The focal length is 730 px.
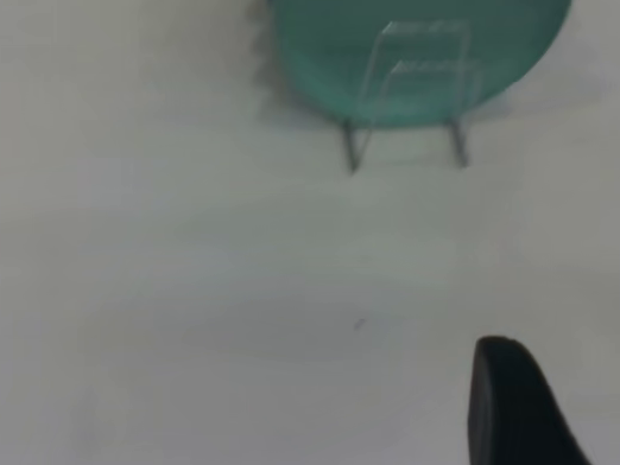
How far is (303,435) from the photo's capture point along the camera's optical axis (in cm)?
44.4

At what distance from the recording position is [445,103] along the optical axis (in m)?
0.561

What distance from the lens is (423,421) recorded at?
454 millimetres

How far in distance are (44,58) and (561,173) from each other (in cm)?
43.1

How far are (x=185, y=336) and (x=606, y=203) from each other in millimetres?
334

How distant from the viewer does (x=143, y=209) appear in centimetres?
53.4

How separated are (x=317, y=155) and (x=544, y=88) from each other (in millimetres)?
213

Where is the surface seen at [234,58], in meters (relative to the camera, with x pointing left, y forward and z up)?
(0.064, 0.620, 0.149)

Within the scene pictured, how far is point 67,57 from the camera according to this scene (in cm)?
60.8

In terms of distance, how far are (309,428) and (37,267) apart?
0.216 m

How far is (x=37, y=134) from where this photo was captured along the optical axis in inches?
22.23

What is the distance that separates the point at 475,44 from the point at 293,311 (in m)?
0.227

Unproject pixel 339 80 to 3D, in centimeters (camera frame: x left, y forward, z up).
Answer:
(-2.1, 52.9, 11.2)

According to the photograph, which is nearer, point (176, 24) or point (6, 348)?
point (6, 348)

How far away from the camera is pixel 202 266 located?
510 millimetres

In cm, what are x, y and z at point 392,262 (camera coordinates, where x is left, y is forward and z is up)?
(-5.9, 52.0, -2.2)

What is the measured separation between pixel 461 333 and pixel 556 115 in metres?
0.229

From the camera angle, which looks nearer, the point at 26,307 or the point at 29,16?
the point at 26,307

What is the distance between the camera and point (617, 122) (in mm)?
614

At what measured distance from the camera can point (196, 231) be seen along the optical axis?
52.5cm

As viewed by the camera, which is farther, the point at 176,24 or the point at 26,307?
the point at 176,24
